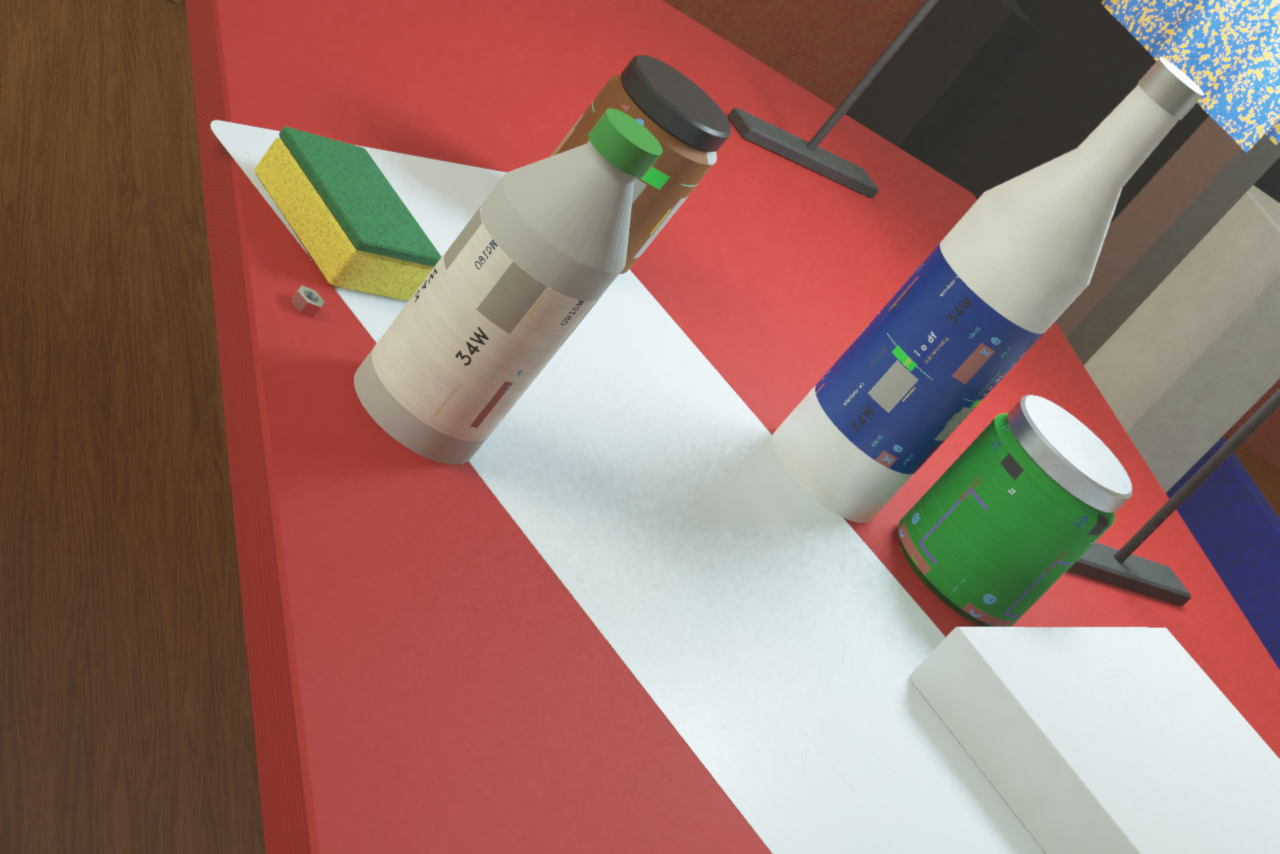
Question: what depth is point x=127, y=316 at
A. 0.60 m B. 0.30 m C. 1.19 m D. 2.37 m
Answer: D

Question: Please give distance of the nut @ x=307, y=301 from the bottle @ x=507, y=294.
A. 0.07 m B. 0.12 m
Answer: B

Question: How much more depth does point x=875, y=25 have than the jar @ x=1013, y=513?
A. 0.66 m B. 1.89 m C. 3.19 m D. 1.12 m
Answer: C

